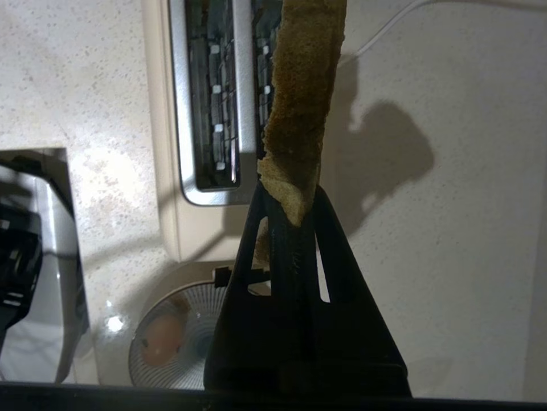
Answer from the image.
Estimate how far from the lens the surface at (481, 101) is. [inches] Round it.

Approx. 19 in

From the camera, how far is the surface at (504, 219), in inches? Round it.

Approx. 20 in

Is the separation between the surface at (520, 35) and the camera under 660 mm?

Yes

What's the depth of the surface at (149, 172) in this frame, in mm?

Approx. 388 mm

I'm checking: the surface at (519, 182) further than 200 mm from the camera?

Yes

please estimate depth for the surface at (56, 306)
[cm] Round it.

Approx. 91 cm

